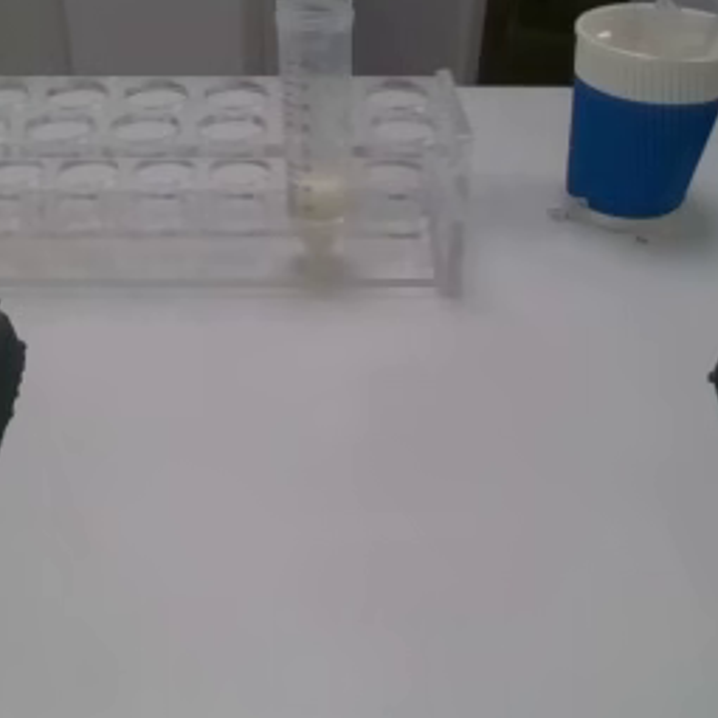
How broad is the blue-and-white paper cup? Use a full sentence.
=> The real width of the blue-and-white paper cup is roughly 6.4 centimeters.
What's your best estimate of how long the blue-and-white paper cup is? Use a full sentence.
=> The estimate for the length of the blue-and-white paper cup is 10.0 centimeters.
